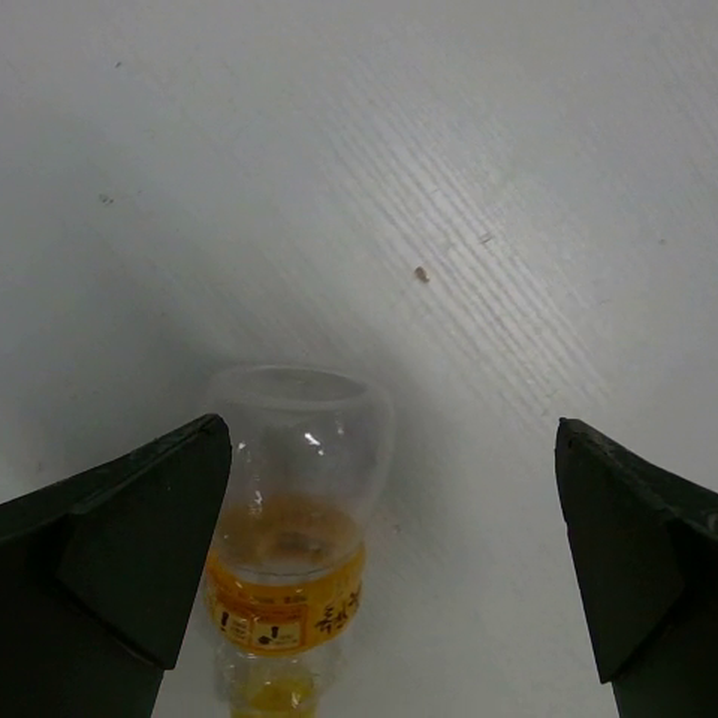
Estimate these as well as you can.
From the tips of the fingers, how far is it to the small bottle at (295, 510)?
=> 3.1 inches
how far sideways is the orange label at (284, 600) from the tool tip
=> left by 1.3 inches
